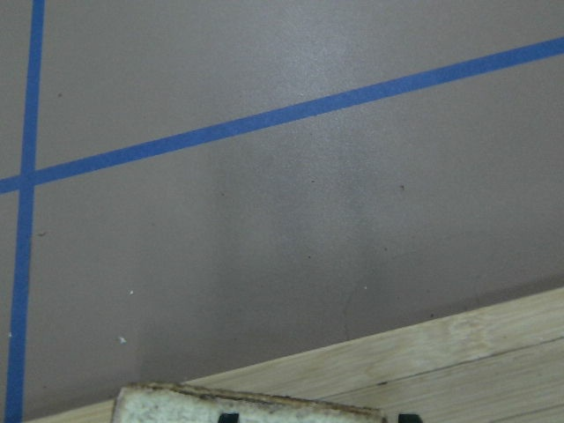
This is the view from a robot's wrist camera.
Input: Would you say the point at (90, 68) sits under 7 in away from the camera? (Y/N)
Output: N.
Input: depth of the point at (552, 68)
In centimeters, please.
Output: About 22.4 cm.
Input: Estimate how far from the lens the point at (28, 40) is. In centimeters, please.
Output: The point at (28, 40) sits about 29.3 cm away.
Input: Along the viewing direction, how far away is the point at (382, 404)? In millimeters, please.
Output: Somewhere near 168 mm.
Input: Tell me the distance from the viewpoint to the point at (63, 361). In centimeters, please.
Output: Somewhere near 21.3 cm.
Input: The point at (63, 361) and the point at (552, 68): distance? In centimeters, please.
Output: ~30.9 cm
